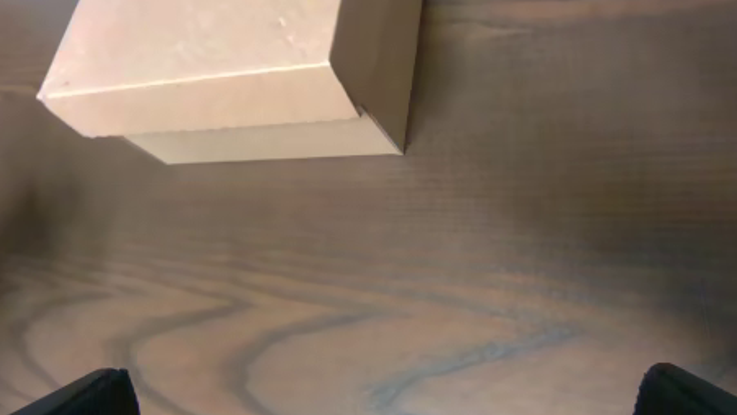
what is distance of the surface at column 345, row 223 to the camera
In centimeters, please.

Roughly 33.1 centimeters.

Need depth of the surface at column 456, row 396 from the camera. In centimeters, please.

Roughly 27.0 centimeters from the viewpoint.

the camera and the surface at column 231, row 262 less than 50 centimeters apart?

Yes

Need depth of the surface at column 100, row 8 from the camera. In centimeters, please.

Close to 32.5 centimeters.

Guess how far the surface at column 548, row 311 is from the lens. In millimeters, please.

The surface at column 548, row 311 sits about 266 millimeters away.

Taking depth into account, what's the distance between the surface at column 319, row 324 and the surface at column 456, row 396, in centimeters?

Looks like 9.1 centimeters.

